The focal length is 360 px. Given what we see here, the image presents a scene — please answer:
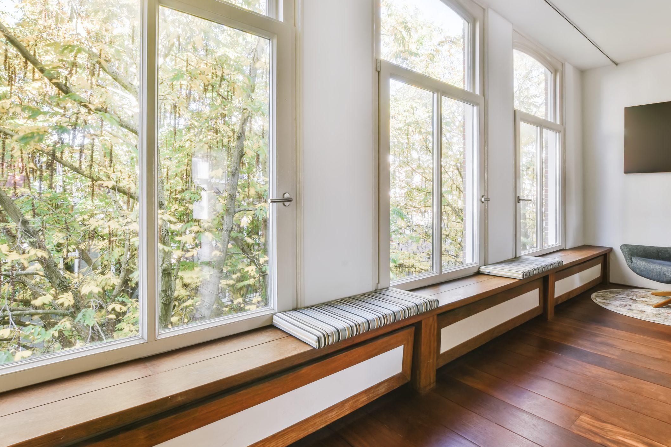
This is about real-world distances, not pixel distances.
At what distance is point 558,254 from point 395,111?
3.00m

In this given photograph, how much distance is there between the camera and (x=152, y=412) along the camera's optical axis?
1.23 metres

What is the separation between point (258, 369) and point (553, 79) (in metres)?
4.77

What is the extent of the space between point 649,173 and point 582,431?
393cm

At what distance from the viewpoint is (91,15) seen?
142 centimetres

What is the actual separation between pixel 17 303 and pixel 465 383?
221 cm

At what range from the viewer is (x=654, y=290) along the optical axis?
13.6 ft

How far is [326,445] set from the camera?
1694 millimetres

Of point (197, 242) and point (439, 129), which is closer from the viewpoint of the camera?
point (197, 242)

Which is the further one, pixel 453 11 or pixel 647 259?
pixel 647 259

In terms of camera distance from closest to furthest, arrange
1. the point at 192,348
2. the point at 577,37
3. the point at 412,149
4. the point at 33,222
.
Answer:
the point at 33,222
the point at 192,348
the point at 412,149
the point at 577,37

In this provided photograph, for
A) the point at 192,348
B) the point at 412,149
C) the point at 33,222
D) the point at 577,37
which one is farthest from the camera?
the point at 577,37

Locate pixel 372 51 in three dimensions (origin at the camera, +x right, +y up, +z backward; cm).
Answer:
(23, 108, -221)

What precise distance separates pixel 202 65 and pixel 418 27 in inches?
66.9

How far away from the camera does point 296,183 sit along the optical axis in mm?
1933

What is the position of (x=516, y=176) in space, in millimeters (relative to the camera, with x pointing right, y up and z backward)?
(1816, 478, -3492)

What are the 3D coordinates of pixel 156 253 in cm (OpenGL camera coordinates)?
(-74, -12, -156)

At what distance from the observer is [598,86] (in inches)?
179

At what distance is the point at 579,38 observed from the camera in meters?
3.65

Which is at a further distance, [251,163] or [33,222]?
[251,163]

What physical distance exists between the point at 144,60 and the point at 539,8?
3306mm

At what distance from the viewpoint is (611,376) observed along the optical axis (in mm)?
2198

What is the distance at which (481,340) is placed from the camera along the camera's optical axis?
2624 mm
